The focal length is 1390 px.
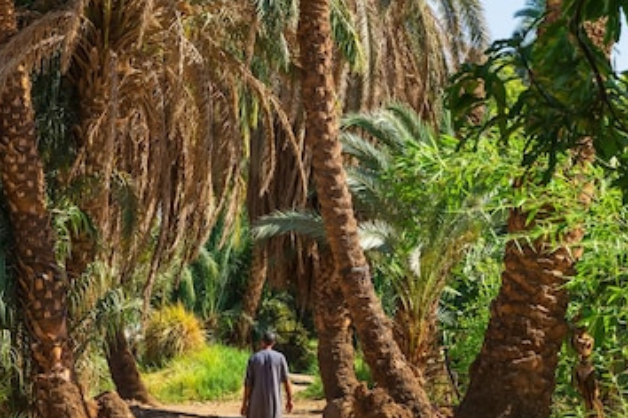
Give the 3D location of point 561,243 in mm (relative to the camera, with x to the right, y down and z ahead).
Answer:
(2151, 302, 12187)

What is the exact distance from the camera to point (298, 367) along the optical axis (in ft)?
121

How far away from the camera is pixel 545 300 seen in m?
13.4

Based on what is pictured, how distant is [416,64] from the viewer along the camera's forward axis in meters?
31.4

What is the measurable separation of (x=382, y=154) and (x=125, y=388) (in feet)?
21.9

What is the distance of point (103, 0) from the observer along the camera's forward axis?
19777mm

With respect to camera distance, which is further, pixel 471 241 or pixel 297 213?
pixel 297 213

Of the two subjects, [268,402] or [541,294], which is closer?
[541,294]

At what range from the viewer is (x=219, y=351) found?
32.8 metres

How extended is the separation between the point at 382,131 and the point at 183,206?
5104mm

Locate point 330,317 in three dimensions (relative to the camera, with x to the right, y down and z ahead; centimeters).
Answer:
(30, 192, 2449)

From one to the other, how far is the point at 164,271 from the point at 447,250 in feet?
17.6

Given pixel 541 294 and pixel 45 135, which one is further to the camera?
pixel 45 135

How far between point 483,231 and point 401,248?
11.1 ft

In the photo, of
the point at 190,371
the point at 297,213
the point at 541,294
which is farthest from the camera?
the point at 190,371

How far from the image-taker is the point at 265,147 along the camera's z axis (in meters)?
25.6

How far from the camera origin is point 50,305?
58.5 feet

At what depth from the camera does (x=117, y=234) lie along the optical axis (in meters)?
21.6

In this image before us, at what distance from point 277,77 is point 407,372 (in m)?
8.37

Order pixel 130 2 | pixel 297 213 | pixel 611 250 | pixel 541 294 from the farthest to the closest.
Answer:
pixel 297 213 > pixel 130 2 > pixel 541 294 > pixel 611 250

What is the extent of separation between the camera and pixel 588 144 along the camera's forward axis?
12.4m

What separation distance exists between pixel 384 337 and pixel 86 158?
5.36 m

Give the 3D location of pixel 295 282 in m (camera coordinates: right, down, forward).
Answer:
(-0.41, 1.61, 30.43)
